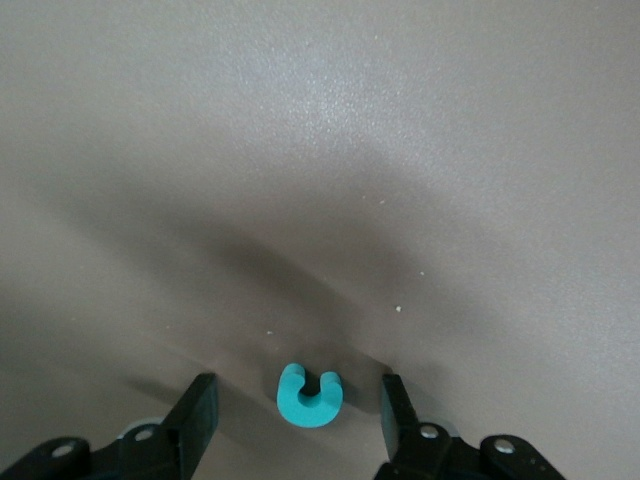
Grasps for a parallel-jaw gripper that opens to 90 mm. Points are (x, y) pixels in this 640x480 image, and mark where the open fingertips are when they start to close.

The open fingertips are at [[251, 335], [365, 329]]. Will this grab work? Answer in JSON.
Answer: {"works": false, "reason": "misses"}

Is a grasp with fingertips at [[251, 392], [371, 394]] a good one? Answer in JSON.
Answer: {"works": true}

